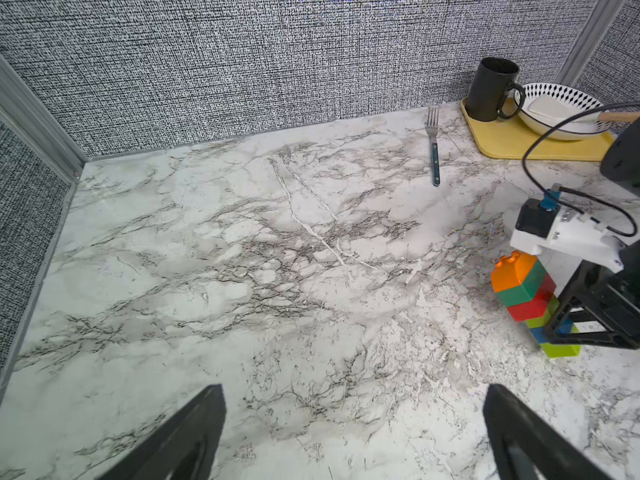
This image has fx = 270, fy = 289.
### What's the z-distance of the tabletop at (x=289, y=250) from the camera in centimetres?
~39.8 centimetres.

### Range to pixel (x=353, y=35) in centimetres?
~49.3 centimetres.

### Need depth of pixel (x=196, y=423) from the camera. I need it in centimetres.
~8.2 centimetres.

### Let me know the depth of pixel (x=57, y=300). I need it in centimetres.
~37.5 centimetres.

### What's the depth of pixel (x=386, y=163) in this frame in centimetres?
~49.5 centimetres.

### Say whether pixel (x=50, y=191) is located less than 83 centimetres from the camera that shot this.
Yes.

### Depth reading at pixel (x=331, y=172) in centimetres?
~48.9 centimetres.

